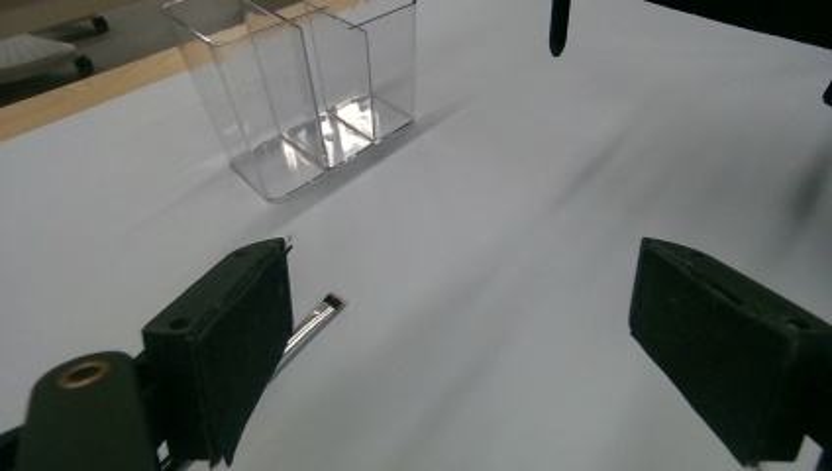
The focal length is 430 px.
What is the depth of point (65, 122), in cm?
32.1
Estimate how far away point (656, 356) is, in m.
0.089
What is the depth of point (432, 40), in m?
0.409
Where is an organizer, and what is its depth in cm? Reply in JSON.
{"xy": [301, 65], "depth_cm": 22.2}
